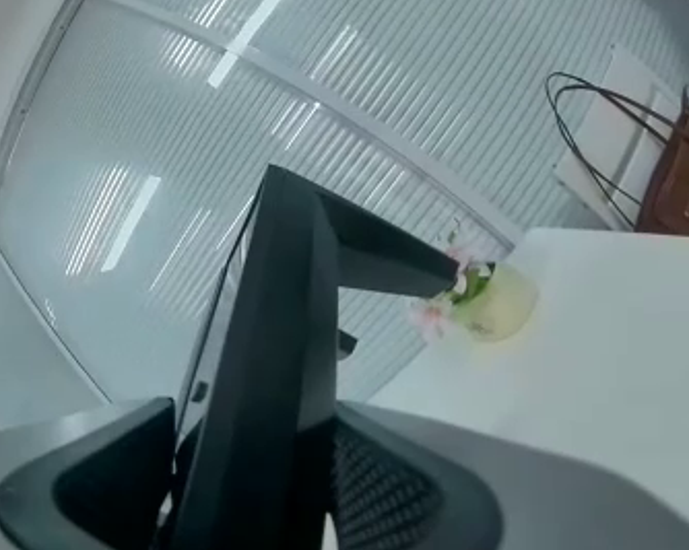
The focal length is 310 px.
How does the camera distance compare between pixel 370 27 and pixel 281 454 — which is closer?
pixel 281 454

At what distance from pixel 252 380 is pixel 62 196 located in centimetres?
103.7

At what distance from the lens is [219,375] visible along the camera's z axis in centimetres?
9.0

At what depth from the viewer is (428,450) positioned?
0.259 feet

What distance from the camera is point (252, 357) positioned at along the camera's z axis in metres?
0.096

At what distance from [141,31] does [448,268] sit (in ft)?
3.242

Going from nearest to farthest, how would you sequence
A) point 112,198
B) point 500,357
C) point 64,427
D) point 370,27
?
1. point 64,427
2. point 500,357
3. point 370,27
4. point 112,198

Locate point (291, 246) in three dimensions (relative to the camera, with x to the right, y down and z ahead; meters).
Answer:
(-0.019, -0.011, 0.116)

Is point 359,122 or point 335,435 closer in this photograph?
point 335,435

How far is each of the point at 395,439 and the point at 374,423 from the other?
0.012 metres

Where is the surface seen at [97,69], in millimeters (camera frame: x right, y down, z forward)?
(-689, -624, 610)

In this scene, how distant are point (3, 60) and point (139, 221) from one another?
1.040 metres

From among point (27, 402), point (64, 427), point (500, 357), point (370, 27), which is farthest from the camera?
point (27, 402)

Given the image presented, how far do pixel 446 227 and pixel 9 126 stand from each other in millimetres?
1447

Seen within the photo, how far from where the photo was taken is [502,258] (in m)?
0.643

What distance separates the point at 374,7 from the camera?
560mm

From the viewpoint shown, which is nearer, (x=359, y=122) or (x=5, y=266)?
(x=359, y=122)

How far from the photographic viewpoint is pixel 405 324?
678mm

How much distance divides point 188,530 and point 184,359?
768 millimetres

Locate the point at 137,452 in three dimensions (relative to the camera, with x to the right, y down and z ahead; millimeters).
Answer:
(-59, 57, 75)

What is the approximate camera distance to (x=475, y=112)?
59.6cm

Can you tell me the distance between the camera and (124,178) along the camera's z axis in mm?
657

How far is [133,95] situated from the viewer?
0.621m
